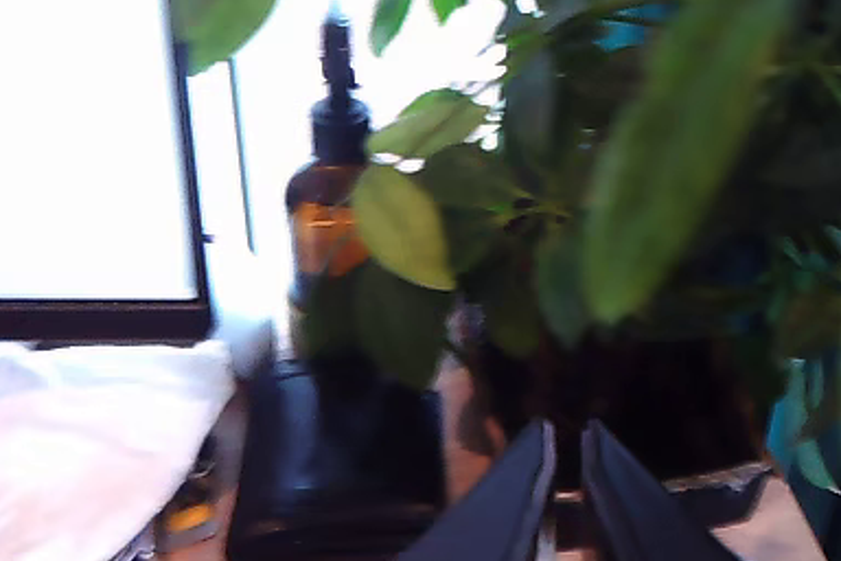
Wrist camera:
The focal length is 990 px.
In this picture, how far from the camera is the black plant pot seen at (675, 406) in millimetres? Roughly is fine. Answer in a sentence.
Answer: From where the picture was taken, the black plant pot seen at (675, 406) is about 508 millimeters away.
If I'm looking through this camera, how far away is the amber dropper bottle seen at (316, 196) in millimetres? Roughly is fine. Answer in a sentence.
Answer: From where the picture was taken, the amber dropper bottle seen at (316, 196) is about 473 millimeters away.
